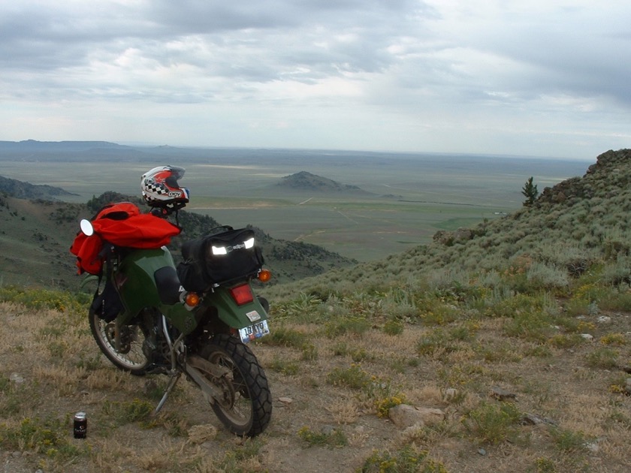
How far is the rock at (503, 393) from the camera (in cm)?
507.4
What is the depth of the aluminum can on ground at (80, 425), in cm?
400.8
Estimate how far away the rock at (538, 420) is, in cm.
452.3
